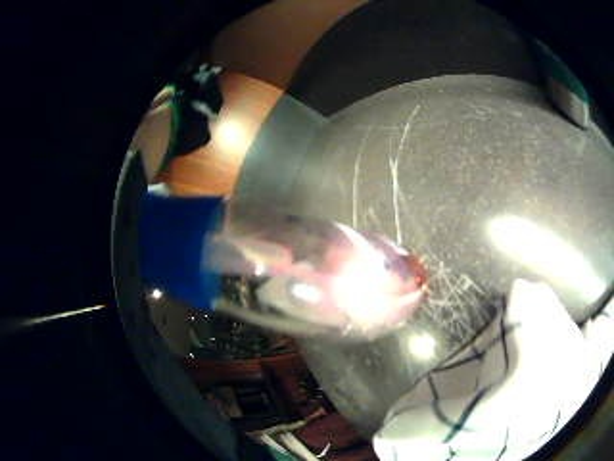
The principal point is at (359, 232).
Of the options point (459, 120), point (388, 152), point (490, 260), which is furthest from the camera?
point (388, 152)

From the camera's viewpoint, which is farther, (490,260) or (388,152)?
(388,152)

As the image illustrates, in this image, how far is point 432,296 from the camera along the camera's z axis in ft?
0.399

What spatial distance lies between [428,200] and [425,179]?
27 millimetres

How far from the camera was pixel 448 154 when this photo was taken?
144 mm

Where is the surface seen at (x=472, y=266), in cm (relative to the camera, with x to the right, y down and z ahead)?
(9.2, 2.7, 10.5)

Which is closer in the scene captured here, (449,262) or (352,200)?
(449,262)

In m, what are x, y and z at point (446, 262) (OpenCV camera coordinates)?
(0.075, 0.026, 0.123)

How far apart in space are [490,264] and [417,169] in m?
0.128

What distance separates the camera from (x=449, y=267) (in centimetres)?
11.9

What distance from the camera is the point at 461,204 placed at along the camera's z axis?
125 mm

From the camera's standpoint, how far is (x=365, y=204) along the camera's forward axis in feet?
0.690

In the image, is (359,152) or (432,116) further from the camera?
(359,152)

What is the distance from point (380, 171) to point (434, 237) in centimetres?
12.0

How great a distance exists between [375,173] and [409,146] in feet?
0.204

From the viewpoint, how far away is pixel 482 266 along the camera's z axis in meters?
0.099

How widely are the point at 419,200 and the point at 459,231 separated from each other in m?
0.055

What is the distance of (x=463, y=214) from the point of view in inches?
4.80

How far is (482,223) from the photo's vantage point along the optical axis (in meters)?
0.108

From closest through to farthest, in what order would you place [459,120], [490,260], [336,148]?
[490,260] → [459,120] → [336,148]

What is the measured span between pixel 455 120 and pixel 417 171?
0.095 m

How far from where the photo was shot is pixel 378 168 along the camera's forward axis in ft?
0.695

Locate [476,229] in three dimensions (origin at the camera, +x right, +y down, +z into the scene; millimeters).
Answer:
(99, -2, 109)
